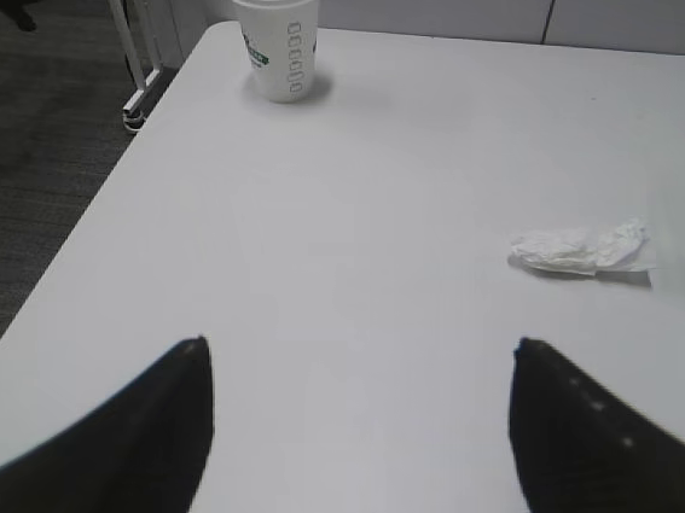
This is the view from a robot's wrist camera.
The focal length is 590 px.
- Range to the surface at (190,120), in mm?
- Around 569 mm.
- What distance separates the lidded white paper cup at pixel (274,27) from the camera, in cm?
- Around 51.5 cm.
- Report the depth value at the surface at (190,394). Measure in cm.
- Around 10.7 cm.
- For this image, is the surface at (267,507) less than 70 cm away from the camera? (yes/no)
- Yes.
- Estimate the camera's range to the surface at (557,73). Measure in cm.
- Around 63.0 cm.
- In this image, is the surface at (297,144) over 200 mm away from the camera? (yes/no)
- Yes.
